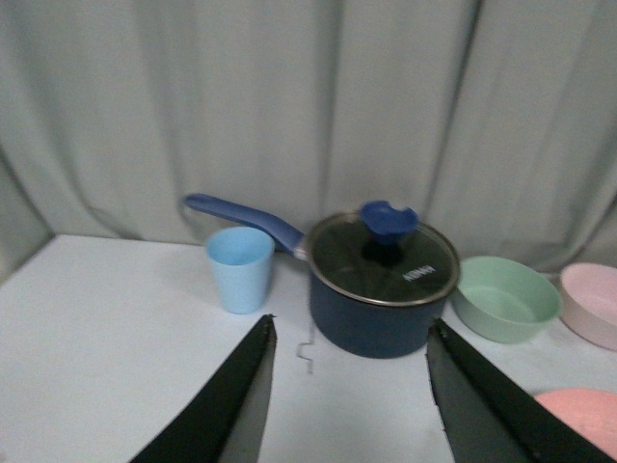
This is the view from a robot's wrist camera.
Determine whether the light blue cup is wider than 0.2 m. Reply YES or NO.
NO.
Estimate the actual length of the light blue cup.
0.104 m.
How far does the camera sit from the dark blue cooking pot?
0.407 m.
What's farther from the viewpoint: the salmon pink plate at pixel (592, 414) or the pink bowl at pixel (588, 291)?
The pink bowl.
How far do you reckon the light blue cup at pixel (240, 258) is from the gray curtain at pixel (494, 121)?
0.328 m.
